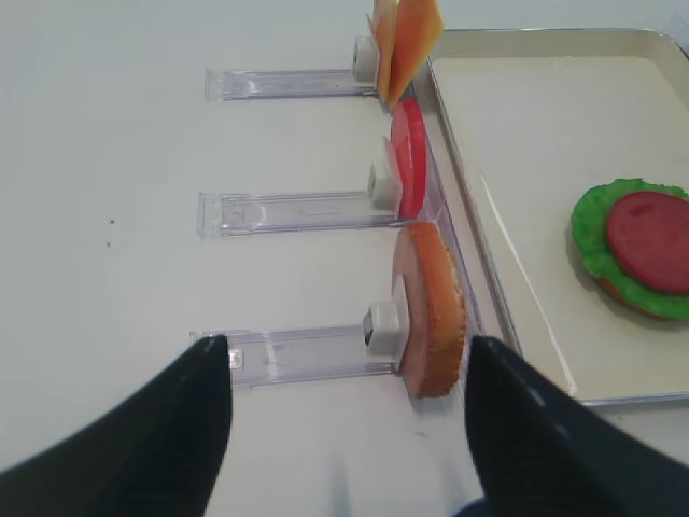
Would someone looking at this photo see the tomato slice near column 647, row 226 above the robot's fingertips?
Yes.
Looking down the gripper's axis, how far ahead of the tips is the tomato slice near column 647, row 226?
Approx. 24.1 cm.
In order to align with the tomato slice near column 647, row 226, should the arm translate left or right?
Right.
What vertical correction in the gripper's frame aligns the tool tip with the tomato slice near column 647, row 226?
Down by 5.9 cm.
